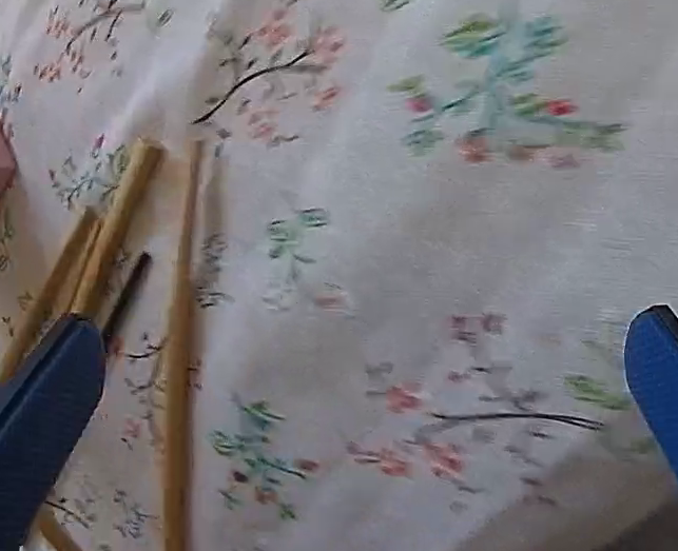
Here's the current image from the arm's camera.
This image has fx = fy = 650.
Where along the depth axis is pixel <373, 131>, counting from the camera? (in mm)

From where the picture was taken, pixel <373, 131> is about 170 millimeters away.

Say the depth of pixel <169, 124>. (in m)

Seen from the camera, pixel <169, 124> lies at a depth of 0.208 meters.

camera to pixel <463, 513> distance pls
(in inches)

Seen from the camera, pixel <463, 513> lies at a depth of 6.4 inches.

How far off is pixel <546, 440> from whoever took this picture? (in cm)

In camera coordinates, pixel <546, 440> has a depth of 15.1 centimeters.

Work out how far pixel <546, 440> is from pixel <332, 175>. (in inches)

A string stretched from pixel <546, 440> to pixel <332, 175> would measure 3.6 inches.

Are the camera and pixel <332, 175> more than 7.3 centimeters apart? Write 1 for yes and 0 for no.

1

